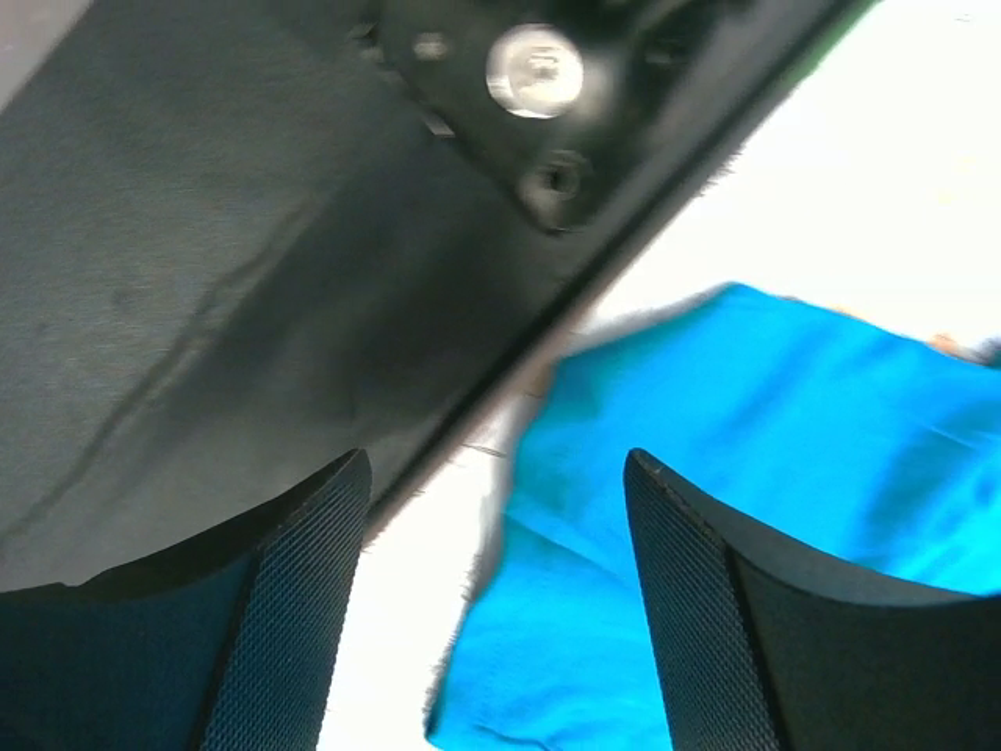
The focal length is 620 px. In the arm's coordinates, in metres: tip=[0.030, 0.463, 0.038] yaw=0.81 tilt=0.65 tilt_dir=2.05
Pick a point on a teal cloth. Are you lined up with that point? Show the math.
Teal cloth: at (835, 429)
Where the gripper would land if it went straight down: (477, 432)
Gap right in the image: about 0.115 m
Gap up in the image: about -0.006 m
Image right, in the arm's axes = (cos(yaw), sin(yaw)) = (cos(0.81), sin(0.81)) = (0.689, 0.724)
Image up, in the arm's axes = (-sin(yaw), cos(yaw)) = (-0.724, 0.689)
Move = gap right * image right + gap up * image up = 0.115 * (0.689, 0.724) + (-0.006) * (-0.724, 0.689) = (0.084, 0.079) m
Target = tip + move = (0.030, 0.463) + (0.084, 0.079) = (0.114, 0.542) m
Length of the move = sqrt(0.084^2 + 0.079^2) = 0.115 m
Lined up (within 0.02 m)? 0.115 >= 0.02, so no
